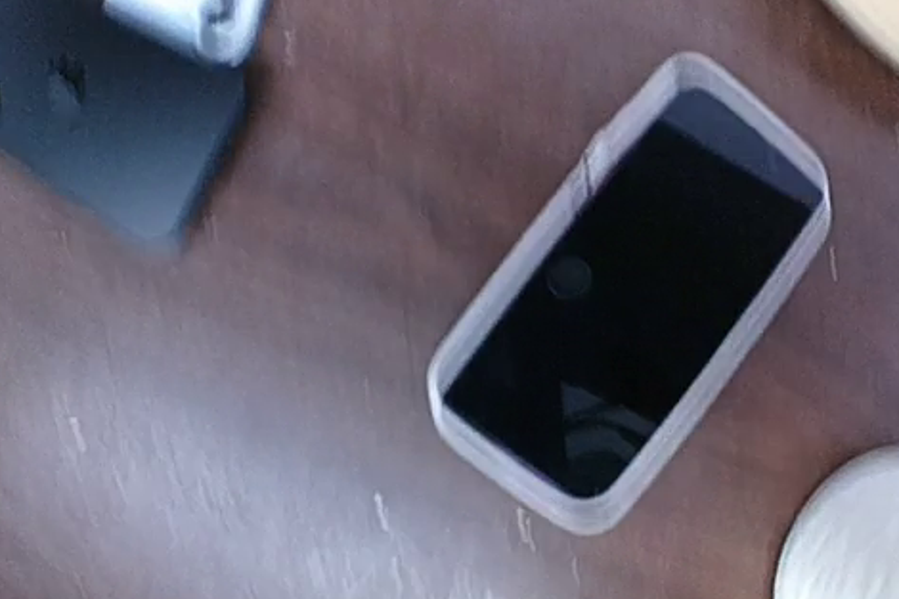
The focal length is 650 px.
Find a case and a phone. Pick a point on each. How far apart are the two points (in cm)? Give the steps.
Case: pixel (691, 71), depth ≈ 21.1 cm
Phone: pixel (630, 301), depth ≈ 20.9 cm
Difference in the image plane ≈ 8.9 cm
Depth difference = 21.1 − 20.9 = 0.2 cm
Total distance = √(difference in the image plane² + depth difference²) = √(8.9² + 0.2²) = 8.9 cm
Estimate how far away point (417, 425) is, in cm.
21.5
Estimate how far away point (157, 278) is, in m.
0.20
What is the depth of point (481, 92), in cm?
20.7
